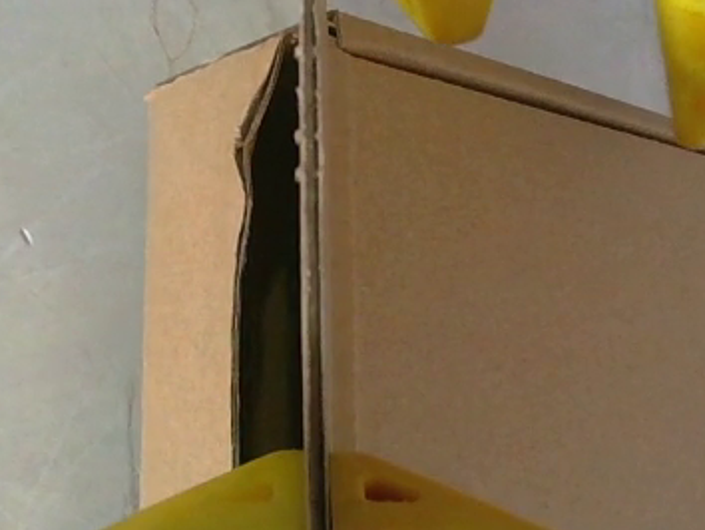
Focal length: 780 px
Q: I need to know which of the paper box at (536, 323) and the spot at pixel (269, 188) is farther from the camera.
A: Checking the paper box at (536, 323) against the spot at pixel (269, 188), the farther from the camera turns out to be the paper box at (536, 323).
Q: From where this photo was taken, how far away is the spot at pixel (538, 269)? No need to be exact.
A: Seen from the camera, the spot at pixel (538, 269) lies at a depth of 0.14 m.
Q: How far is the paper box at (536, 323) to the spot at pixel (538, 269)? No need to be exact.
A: The distance from the paper box at (536, 323) to the spot at pixel (538, 269) is 0.01 m.
